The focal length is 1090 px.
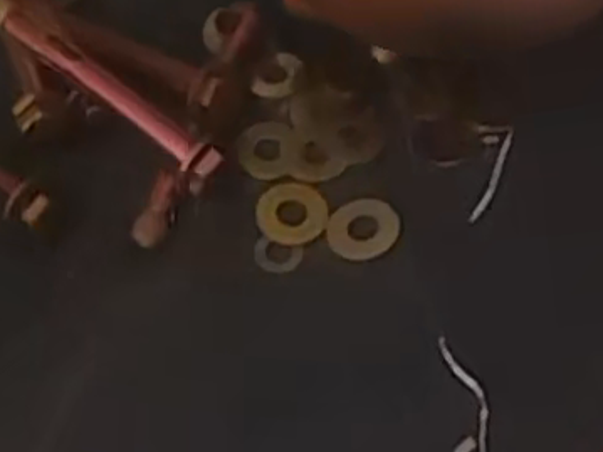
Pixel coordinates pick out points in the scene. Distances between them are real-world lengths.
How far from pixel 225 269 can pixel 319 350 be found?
4.2 centimetres

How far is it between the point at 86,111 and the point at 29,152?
0.083 feet

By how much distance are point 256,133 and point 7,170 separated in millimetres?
87

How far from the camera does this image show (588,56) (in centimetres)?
37.5

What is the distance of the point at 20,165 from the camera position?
1.247 feet

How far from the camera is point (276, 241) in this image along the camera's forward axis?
1.187 ft

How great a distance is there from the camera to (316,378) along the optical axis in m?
0.336

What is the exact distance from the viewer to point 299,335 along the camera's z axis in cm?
34.2

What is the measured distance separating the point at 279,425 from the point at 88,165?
0.116 m

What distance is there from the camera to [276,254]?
0.360 meters

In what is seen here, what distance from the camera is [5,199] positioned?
1.177 ft

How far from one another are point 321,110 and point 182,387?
11.3cm

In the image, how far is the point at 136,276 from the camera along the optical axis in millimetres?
354

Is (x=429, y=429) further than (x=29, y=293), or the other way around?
(x=29, y=293)

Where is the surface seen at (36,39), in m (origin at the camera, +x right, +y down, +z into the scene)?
(-0.093, -0.065, 0.379)

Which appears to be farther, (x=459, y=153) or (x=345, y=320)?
(x=459, y=153)

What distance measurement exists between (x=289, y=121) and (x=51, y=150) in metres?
0.085

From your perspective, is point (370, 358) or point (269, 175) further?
point (269, 175)

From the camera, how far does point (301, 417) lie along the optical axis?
333mm

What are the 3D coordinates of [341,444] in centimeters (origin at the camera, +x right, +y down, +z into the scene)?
(1.2, 6.4, 32.3)

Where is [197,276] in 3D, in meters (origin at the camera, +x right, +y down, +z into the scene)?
(-0.034, 0.016, 0.352)
